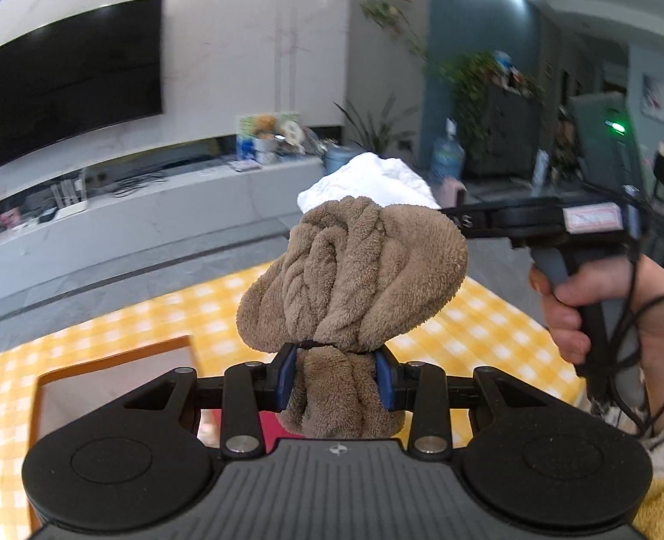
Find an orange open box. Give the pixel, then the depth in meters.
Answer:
(116, 361), 0.277 meters

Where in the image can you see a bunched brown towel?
(354, 280)

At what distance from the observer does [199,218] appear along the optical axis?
1679 millimetres

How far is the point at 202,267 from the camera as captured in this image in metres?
1.442

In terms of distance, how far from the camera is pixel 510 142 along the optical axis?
9.705ft

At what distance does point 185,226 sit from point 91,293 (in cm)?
64.2

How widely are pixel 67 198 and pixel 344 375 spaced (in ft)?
6.561

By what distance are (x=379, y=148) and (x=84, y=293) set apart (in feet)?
6.743

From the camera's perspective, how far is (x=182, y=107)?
1.560 m

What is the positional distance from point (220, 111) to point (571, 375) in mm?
2008

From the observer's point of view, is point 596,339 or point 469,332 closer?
point 596,339

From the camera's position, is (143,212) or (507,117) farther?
(507,117)

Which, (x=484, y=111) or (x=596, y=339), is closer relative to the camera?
(x=596, y=339)

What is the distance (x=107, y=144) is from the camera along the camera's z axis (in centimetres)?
141.6

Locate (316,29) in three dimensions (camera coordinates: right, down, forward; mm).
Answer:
(-112, -1577, 1701)

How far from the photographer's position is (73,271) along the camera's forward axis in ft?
4.505

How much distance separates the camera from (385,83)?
7.162 ft

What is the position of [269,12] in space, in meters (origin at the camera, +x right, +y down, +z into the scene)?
(-0.393, -1.587, 1.500)

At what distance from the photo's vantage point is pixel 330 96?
2.005 m

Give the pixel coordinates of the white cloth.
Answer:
(371, 181)

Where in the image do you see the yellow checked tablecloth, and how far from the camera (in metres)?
(478, 318), 0.501 metres
